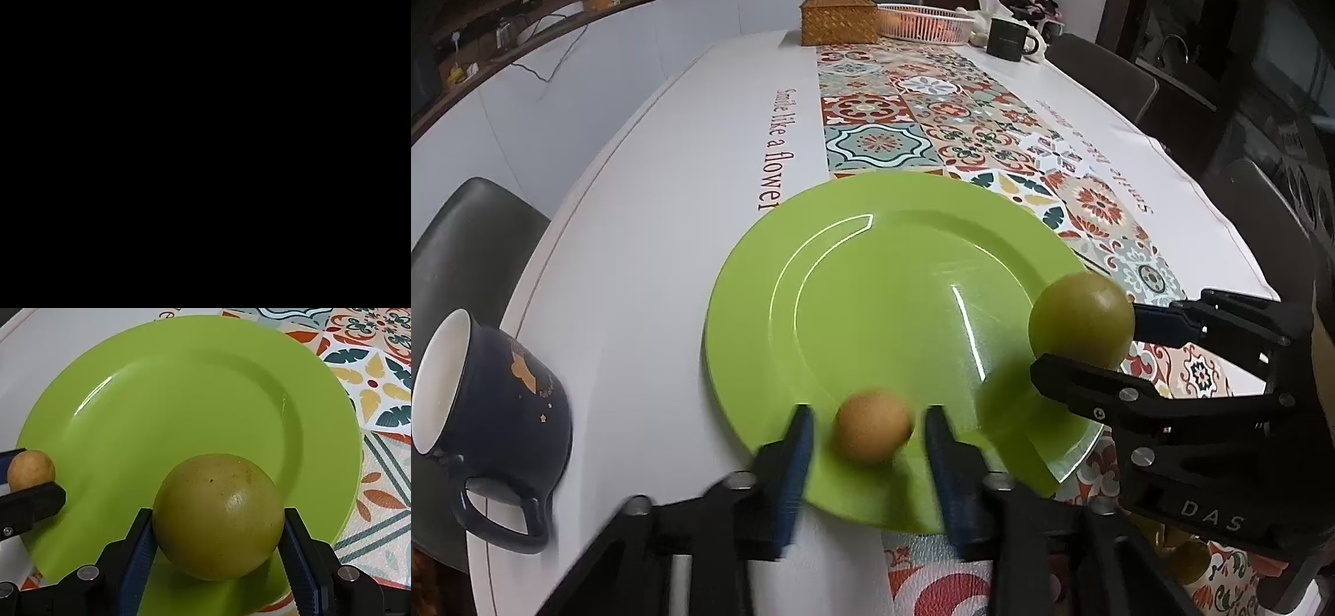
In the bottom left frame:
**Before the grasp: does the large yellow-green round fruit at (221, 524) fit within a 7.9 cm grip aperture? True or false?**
true

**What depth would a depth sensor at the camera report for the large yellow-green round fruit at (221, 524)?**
9.0 cm

